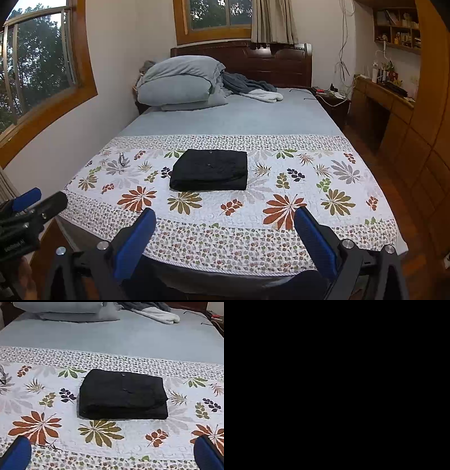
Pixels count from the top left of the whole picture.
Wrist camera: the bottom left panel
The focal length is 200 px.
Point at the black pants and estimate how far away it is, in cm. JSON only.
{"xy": [123, 393], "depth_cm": 73.2}
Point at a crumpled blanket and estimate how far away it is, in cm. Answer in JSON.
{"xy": [144, 305], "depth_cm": 167.4}
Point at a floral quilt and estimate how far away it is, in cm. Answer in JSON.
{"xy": [33, 425], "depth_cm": 61.9}
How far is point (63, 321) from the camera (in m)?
1.433
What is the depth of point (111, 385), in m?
0.764
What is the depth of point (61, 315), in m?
1.411
